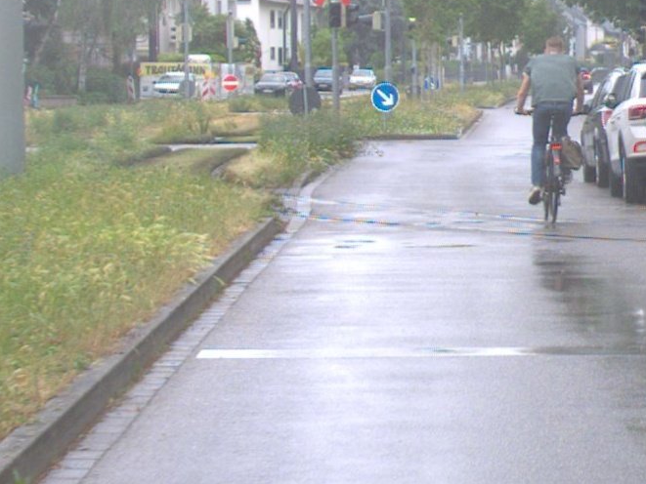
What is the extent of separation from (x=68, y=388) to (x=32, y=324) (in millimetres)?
1730

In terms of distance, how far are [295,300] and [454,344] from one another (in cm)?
306

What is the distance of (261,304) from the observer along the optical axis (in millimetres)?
21178

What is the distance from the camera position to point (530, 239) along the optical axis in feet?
92.0

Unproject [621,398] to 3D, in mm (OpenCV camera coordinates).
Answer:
(1355, 709, 15205)

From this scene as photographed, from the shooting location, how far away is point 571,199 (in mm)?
30684

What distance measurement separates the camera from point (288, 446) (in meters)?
13.4

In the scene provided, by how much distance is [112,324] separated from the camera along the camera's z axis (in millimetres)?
16138

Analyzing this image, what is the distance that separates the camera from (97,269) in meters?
18.5

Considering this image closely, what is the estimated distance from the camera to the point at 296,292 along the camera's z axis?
22.3m

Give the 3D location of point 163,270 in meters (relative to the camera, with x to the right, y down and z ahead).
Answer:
(-0.93, 0.16, 19.82)

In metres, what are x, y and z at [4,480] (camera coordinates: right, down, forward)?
(-1.04, 0.78, 11.13)

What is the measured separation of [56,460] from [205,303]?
22.8ft

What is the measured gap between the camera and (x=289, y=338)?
1868 centimetres

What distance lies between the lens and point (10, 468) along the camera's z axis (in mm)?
11535

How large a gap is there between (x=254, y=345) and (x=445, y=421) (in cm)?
386
